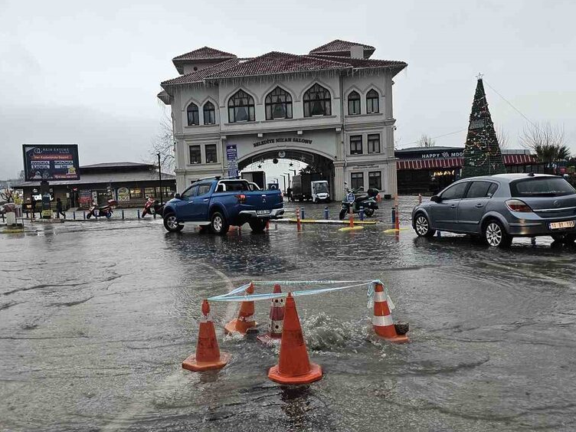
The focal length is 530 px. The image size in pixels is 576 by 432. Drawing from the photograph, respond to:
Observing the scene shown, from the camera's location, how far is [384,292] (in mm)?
5250

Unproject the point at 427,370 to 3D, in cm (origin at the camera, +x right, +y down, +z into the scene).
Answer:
(112, 124, 437)

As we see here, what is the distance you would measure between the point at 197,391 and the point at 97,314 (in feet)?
10.3

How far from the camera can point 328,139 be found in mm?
50644

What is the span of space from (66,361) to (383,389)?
9.36 feet

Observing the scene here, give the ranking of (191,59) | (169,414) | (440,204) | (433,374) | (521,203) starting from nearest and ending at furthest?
(169,414) < (433,374) < (521,203) < (440,204) < (191,59)

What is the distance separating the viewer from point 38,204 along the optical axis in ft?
210

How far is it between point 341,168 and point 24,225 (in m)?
29.2

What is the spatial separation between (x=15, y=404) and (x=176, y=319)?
251 cm

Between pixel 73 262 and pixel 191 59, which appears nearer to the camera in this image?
pixel 73 262

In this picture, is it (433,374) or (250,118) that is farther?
(250,118)

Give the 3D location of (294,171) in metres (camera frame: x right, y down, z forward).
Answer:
(0.86, -6.22, 74.14)

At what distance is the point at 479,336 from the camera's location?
17.4ft

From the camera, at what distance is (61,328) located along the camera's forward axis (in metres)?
5.95

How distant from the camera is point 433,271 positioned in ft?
29.9

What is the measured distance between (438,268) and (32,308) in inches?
257

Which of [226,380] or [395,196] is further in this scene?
[395,196]

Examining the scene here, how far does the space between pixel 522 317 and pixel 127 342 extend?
4254 mm

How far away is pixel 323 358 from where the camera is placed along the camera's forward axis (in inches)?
185

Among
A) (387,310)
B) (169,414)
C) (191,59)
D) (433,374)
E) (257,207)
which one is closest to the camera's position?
(169,414)

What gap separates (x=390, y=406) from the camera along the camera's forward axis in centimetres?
370

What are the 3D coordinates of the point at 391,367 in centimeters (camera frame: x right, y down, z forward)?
(85, 125, 445)

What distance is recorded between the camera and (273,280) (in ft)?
28.1
